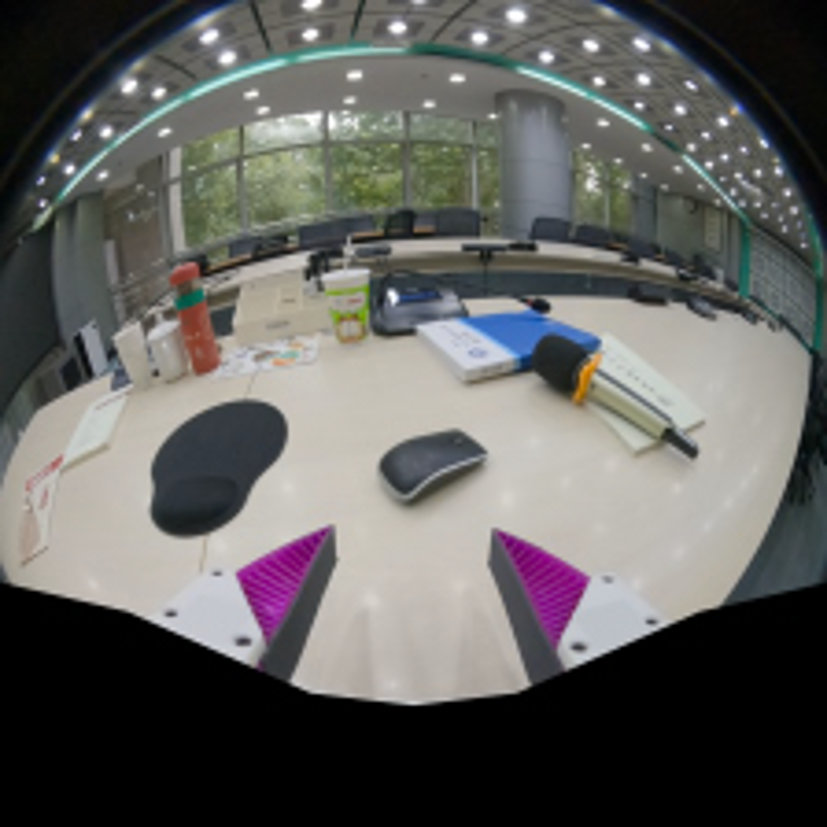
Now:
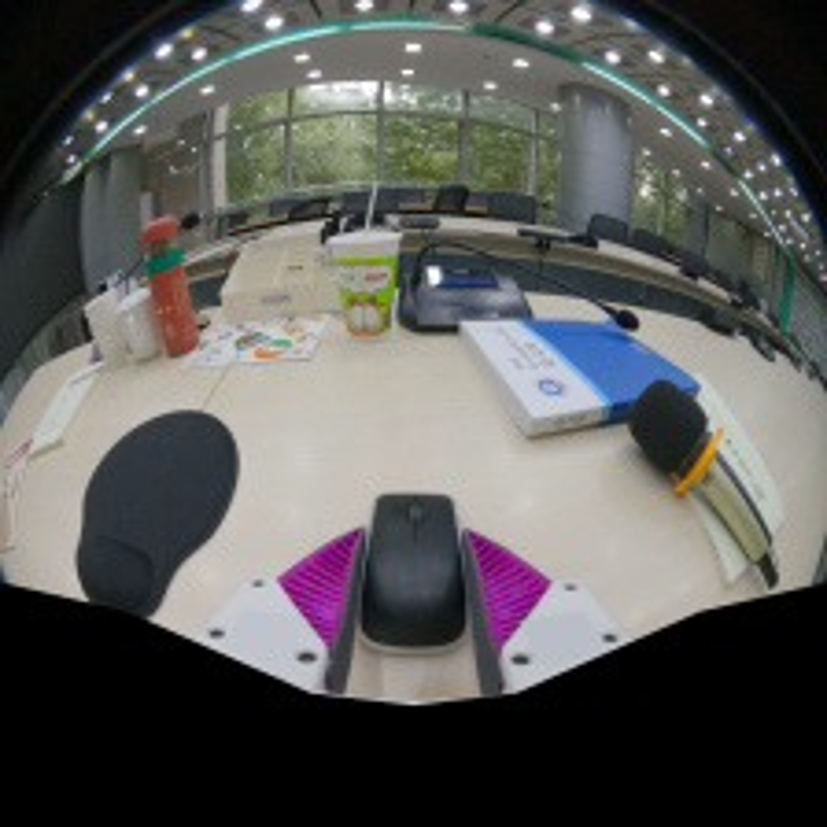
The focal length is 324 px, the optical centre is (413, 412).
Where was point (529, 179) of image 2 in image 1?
[473, 190]
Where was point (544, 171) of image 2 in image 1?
[488, 180]
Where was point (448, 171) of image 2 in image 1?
[394, 192]
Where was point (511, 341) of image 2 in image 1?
[451, 331]
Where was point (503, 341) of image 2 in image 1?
[446, 332]
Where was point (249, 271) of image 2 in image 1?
[252, 305]
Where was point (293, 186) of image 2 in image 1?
[247, 224]
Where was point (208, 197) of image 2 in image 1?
[169, 241]
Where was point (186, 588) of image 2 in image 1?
[264, 490]
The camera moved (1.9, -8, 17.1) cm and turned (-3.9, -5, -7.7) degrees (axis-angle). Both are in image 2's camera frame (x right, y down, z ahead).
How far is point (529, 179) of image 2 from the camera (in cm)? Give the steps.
Match in image 1: (473, 190)
Lens distortion: too large to triangulate
Depth by eye ≈ 398.8 cm
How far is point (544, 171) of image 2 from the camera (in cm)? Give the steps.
Match in image 1: (488, 180)
Lens distortion: too large to triangulate
Depth by eye ≈ 386.1 cm
